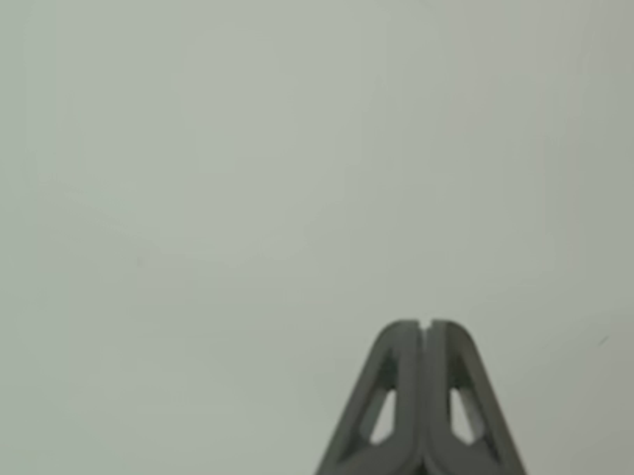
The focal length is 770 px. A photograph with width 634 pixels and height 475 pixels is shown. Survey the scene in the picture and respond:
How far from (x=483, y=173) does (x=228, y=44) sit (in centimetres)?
21.5

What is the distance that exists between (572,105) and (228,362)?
37.2 centimetres

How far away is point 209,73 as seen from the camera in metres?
0.58

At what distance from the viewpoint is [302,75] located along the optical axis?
1.897 feet

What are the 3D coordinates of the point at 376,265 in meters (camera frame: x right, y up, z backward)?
(0.048, -0.024, -0.643)

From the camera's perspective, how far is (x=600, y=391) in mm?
684

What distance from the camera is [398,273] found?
64.5cm

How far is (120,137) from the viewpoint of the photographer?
0.61 meters

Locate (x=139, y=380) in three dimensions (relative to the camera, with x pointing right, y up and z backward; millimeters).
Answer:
(-162, -132, -715)

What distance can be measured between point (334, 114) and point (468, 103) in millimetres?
102

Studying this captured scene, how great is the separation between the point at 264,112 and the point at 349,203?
9.6 centimetres

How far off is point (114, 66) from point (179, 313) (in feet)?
0.70

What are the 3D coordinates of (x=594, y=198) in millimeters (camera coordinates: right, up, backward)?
(224, 33, -600)

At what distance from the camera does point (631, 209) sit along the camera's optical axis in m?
0.60

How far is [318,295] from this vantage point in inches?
25.97

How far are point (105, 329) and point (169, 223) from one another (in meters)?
0.12

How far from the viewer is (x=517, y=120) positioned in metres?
0.58

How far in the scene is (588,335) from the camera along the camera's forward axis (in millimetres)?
658
